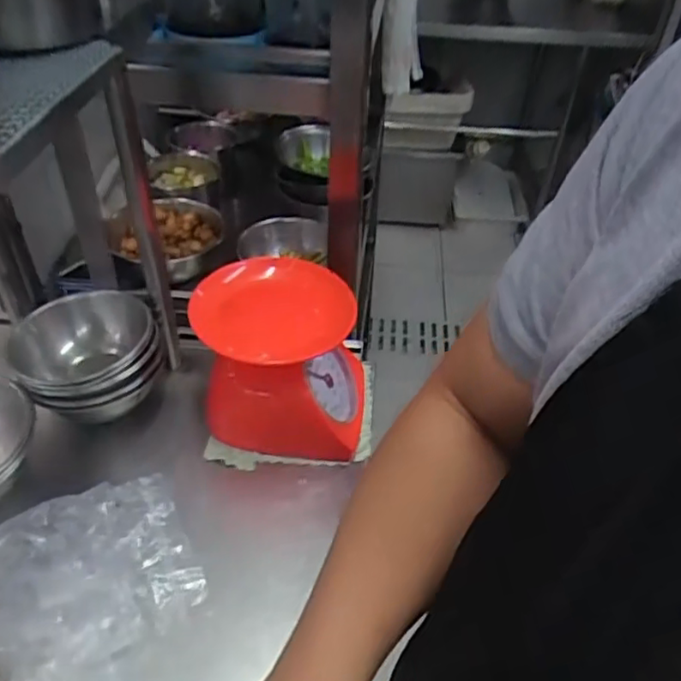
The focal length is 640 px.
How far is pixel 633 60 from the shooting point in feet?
7.455

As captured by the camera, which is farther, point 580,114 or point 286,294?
point 580,114

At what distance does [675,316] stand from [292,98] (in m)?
0.597

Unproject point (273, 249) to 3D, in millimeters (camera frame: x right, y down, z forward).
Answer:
(-109, -148, 1037)

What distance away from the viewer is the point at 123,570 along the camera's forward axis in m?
0.600

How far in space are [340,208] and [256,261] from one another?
19.6 cm

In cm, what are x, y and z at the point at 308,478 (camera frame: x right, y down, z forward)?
(-3.5, 15.1, 70.2)

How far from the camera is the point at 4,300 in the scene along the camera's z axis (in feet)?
2.826

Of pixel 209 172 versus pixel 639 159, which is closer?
pixel 639 159

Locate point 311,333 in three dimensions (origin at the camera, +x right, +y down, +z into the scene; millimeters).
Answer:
(-29, -7, 654)

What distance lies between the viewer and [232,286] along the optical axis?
0.682 m

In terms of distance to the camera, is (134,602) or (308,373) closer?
(134,602)

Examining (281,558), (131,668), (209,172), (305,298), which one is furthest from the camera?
(209,172)

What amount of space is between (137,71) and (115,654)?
0.616 meters

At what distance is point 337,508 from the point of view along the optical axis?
0.675m

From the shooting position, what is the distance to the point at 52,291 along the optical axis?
2182mm

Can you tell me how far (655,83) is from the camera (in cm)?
25.8

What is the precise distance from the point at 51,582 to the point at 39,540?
4.2cm

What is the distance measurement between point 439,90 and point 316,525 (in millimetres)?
2282

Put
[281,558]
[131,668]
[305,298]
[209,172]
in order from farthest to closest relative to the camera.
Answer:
[209,172] → [305,298] → [281,558] → [131,668]

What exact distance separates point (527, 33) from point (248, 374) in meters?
1.884

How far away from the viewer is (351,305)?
65.5cm

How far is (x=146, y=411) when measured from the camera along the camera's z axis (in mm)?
814
